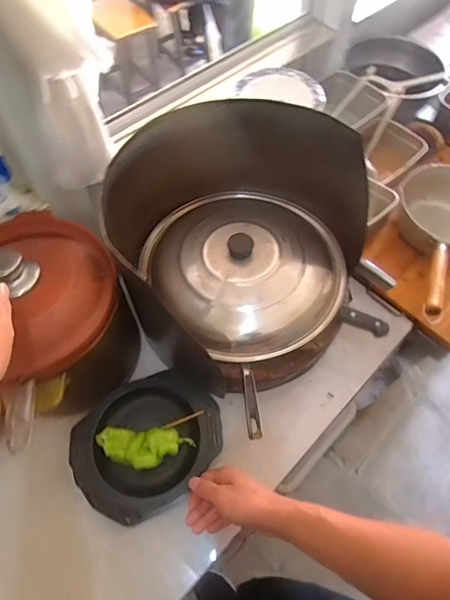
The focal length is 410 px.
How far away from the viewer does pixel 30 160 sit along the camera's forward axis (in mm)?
564

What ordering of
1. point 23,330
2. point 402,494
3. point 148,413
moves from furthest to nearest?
1. point 402,494
2. point 148,413
3. point 23,330

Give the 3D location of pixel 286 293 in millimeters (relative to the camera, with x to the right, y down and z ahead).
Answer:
(99, -11, 649)

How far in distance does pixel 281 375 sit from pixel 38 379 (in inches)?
13.84

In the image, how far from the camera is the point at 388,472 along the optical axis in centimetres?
141.4

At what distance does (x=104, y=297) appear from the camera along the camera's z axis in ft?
1.698

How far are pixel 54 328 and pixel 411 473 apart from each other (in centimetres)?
138.9

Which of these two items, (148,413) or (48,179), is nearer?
(48,179)

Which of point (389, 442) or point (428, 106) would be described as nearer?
point (428, 106)

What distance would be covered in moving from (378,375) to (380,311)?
0.276m

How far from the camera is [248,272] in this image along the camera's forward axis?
2.177 ft

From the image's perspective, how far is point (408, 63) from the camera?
1.204m

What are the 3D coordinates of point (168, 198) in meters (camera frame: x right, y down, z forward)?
(-0.119, -0.211, 0.846)

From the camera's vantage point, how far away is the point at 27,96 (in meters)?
0.480

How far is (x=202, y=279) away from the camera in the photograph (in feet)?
2.166

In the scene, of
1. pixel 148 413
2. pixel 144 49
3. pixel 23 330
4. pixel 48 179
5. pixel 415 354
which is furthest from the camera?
pixel 144 49

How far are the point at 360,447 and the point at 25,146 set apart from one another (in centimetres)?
136.2

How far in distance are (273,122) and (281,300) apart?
30.8cm

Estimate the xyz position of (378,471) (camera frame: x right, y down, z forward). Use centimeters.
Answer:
(53.6, 59.5, 141.3)

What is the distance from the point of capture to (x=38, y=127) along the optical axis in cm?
50.7

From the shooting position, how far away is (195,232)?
704mm

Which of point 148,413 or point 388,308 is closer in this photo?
point 148,413

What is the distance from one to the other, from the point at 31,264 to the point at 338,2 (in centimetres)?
88.7
